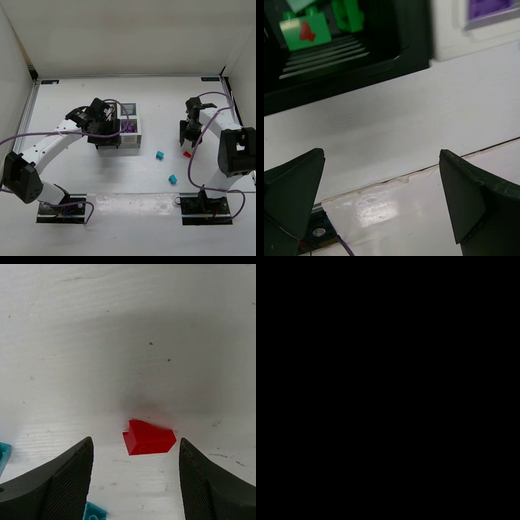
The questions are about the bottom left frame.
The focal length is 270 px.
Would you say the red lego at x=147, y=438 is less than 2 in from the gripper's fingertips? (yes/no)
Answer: yes
